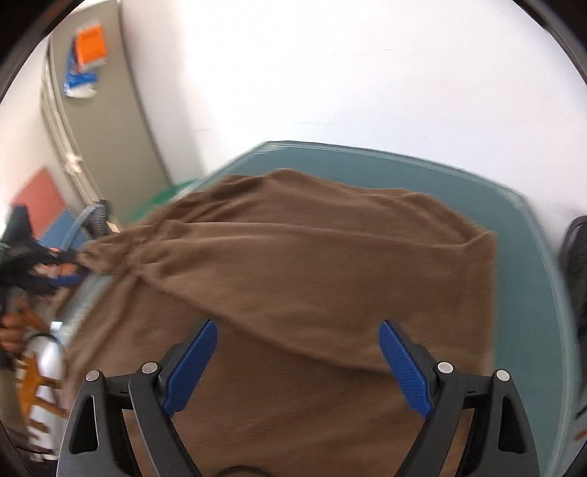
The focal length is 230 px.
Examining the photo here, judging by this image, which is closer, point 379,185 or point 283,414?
point 283,414

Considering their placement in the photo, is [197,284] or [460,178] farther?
[460,178]

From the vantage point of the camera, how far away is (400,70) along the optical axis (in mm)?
304

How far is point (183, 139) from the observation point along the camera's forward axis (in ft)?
2.438

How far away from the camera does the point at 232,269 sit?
218mm

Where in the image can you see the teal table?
(521, 235)

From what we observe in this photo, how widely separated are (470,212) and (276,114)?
1.679 feet

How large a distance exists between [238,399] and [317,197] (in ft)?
0.842

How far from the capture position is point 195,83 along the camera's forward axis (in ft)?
1.691

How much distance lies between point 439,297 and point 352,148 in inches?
16.43

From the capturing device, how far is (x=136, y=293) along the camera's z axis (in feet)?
0.696

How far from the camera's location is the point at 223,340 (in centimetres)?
16.6

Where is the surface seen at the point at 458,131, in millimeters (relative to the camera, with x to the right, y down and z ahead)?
(343, -254, 330)

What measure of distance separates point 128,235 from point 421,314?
1.380 feet

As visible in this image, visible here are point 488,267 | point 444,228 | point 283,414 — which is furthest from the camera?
point 444,228

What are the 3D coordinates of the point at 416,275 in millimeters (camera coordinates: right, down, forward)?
(111, 21, 186)

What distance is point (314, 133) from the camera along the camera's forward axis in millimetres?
524

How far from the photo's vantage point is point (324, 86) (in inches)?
16.12
